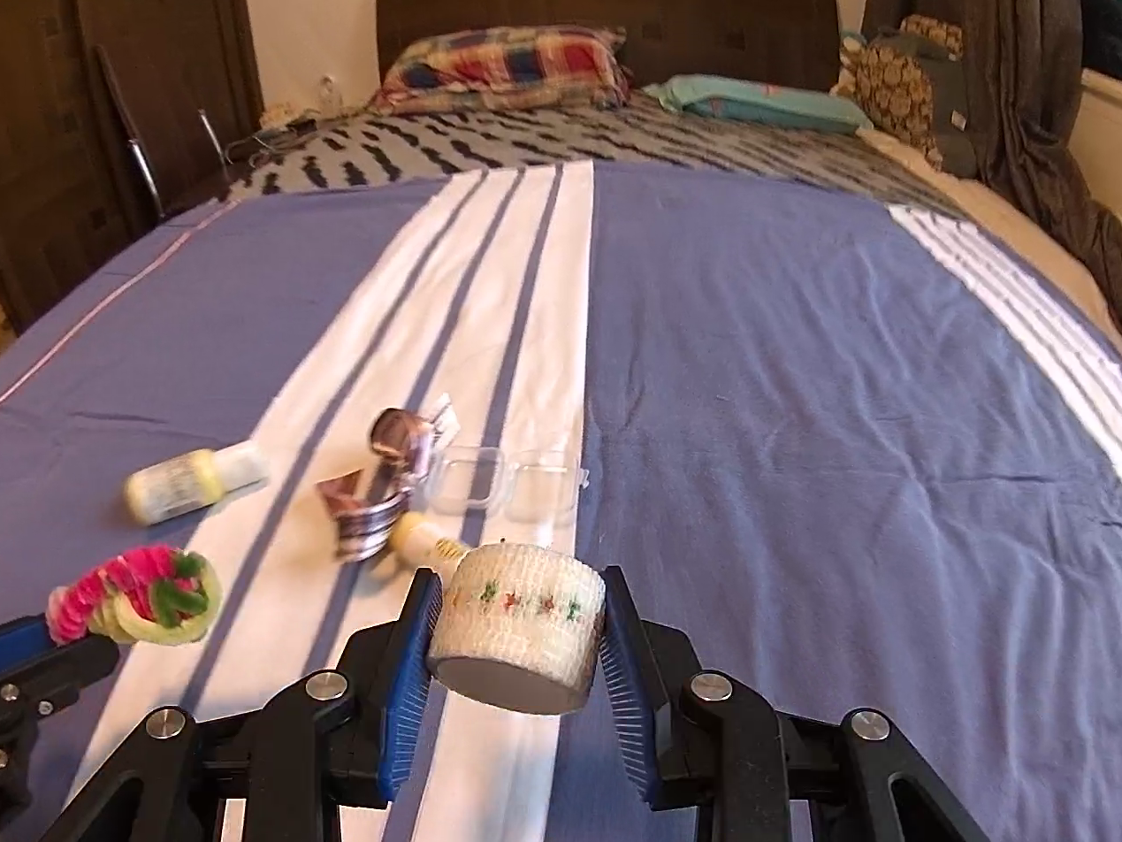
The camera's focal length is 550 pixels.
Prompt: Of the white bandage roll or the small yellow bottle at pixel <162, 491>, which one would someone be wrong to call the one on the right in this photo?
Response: The small yellow bottle

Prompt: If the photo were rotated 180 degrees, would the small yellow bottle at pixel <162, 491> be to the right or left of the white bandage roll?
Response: Right

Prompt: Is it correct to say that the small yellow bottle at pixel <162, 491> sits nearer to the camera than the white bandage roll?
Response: No

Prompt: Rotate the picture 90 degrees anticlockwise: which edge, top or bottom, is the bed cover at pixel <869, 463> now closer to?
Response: Top

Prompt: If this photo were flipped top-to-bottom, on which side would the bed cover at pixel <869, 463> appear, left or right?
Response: Right

